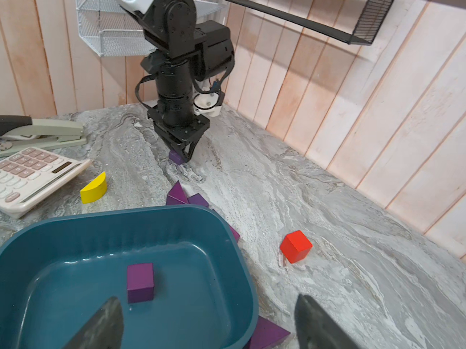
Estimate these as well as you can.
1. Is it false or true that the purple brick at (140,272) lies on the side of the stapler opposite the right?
False
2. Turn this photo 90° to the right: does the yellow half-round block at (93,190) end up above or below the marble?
Above
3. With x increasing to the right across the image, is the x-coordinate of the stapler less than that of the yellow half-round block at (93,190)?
Yes
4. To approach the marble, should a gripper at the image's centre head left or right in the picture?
Right
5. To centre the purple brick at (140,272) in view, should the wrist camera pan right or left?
Left
